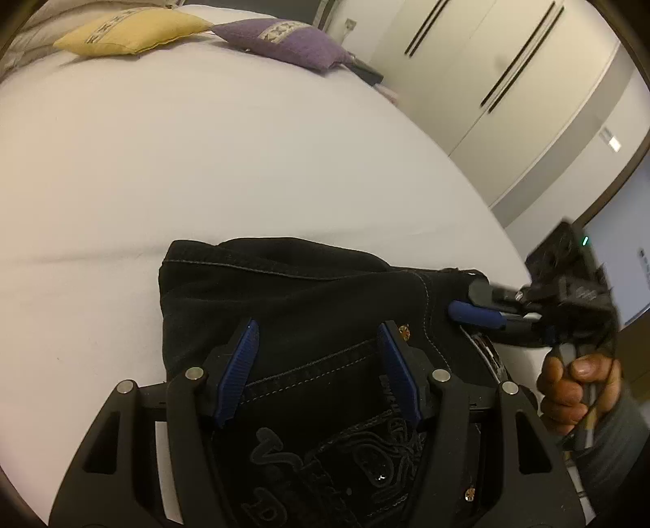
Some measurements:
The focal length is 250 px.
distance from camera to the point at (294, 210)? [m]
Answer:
0.229 m
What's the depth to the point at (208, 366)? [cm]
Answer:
7.8 cm
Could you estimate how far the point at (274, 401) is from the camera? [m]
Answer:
0.103 m
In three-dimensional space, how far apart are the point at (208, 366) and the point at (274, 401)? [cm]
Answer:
4.1 cm
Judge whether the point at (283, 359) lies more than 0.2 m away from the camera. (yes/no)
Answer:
no
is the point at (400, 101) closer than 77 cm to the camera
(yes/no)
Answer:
no
